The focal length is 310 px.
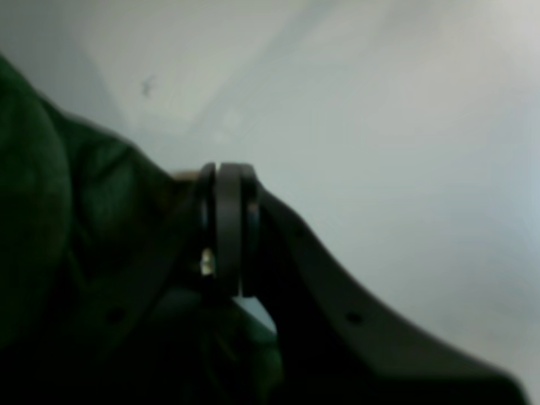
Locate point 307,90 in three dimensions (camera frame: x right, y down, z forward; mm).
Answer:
(14, -43, 121)

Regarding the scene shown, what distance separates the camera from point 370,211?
0.12 m

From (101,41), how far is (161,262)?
0.410 feet

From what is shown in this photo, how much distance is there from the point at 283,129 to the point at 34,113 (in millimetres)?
105

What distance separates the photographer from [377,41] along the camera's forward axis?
11.8cm

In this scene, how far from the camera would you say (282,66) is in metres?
0.12

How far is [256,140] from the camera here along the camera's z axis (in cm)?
12.3

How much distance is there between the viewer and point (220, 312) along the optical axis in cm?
10.1

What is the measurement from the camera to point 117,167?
117mm

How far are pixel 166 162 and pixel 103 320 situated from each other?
0.279ft

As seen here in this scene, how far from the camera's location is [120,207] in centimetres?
11.5

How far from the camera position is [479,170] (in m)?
0.11

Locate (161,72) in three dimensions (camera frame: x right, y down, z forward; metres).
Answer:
(-0.048, -0.058, 0.131)

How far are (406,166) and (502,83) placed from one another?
0.04 m

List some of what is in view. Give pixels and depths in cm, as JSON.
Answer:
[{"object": "table", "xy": [381, 112], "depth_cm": 11.7}]
